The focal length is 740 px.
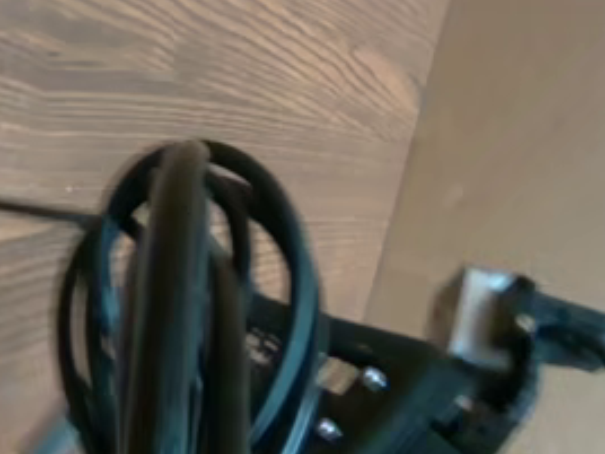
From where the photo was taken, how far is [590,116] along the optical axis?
879 millimetres

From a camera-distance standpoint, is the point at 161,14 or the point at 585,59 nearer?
the point at 161,14

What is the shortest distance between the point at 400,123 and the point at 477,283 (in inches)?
24.79

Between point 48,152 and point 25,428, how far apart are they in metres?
0.16

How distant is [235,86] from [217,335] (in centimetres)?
46.3

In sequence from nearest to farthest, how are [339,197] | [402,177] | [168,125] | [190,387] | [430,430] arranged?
[190,387], [430,430], [168,125], [339,197], [402,177]

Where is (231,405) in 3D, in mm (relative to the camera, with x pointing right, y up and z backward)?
(-8, -19, -77)

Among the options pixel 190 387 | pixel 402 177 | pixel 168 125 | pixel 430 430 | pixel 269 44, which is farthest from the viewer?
pixel 402 177

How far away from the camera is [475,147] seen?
0.93 metres

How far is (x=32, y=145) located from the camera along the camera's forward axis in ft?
1.18

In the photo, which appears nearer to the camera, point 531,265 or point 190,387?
point 190,387

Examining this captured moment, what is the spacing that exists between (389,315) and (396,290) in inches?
1.31

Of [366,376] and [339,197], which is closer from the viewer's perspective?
[366,376]

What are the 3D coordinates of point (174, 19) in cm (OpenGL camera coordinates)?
(-7.8, 12.4, -44.6)

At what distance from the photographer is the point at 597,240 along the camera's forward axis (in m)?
0.88

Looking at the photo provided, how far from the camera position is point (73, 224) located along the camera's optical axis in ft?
1.32

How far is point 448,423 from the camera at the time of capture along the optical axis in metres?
0.23

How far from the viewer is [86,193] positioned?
407 millimetres

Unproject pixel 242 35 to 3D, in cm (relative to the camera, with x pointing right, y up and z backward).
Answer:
(-4.3, 13.2, -52.2)

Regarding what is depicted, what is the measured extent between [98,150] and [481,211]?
0.61 meters

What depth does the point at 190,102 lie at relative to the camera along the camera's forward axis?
0.48 m

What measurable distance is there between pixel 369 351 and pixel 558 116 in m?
0.73

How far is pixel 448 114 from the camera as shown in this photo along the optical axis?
94.4 centimetres
